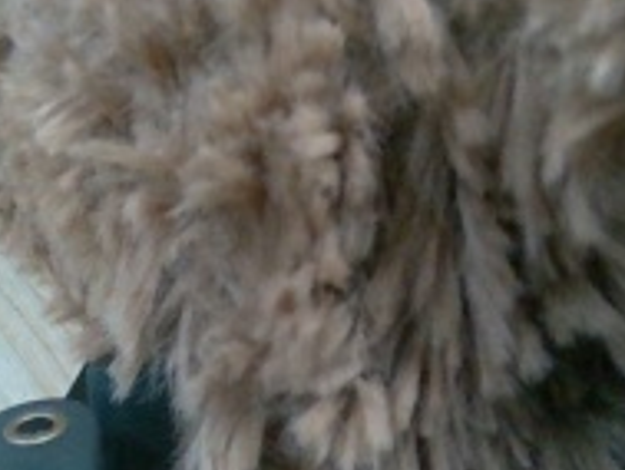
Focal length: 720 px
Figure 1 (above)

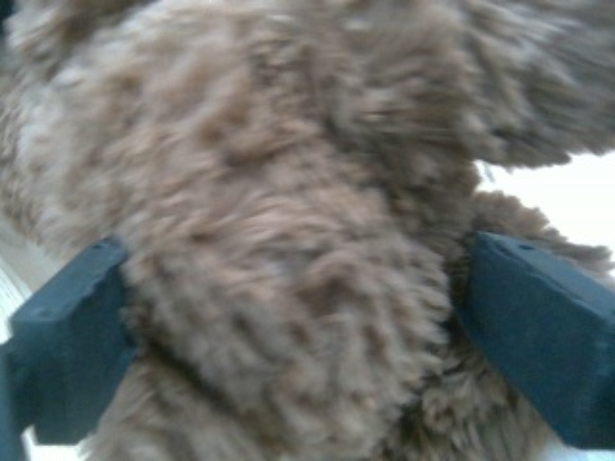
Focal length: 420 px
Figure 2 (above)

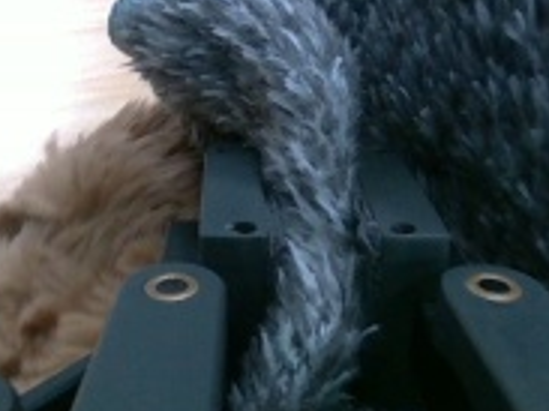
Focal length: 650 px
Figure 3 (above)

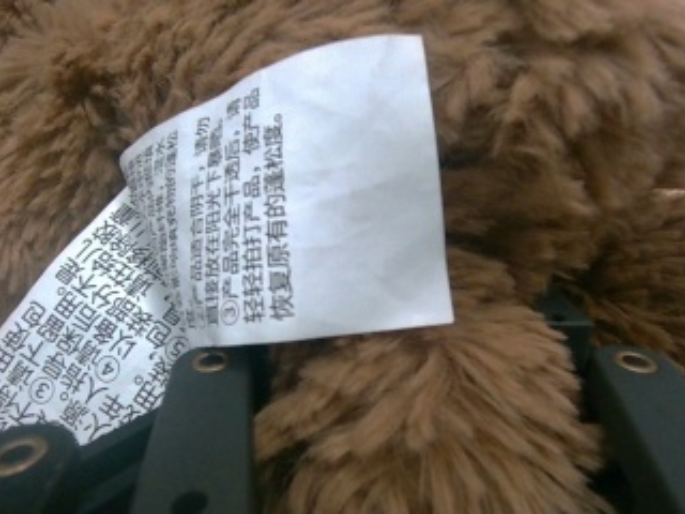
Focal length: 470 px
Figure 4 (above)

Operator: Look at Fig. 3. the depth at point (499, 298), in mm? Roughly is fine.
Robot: 75
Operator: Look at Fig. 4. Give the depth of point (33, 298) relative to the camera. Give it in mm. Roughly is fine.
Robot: 96
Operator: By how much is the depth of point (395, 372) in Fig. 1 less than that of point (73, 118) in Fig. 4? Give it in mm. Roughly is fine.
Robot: 31
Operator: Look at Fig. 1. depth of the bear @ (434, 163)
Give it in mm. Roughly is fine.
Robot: 66
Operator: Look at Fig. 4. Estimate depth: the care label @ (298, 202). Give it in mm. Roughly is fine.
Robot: 71
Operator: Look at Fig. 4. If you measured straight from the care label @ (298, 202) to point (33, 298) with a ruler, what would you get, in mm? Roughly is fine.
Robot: 64
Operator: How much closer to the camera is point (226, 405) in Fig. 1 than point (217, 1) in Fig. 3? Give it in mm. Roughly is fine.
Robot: 31
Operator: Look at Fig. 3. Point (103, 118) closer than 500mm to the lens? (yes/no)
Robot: Yes.
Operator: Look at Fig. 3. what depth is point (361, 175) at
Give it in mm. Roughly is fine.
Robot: 100
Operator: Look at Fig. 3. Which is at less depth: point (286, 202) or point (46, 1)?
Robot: point (286, 202)
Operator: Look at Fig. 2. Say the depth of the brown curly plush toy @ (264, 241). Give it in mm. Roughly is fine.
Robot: 74
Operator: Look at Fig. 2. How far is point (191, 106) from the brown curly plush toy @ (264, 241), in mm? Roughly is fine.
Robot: 29
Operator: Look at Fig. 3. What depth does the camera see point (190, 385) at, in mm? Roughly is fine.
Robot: 61
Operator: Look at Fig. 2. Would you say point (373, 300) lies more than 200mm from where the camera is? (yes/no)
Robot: No.
